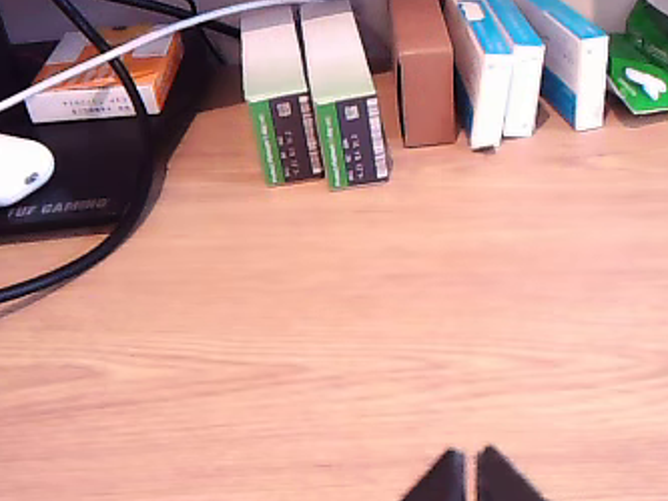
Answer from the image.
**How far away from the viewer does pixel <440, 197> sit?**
454 mm

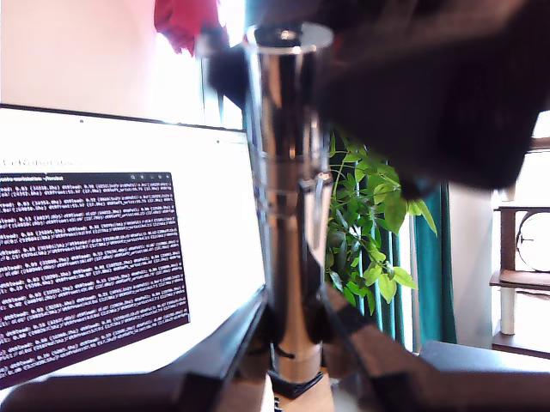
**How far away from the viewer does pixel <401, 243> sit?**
1762 mm

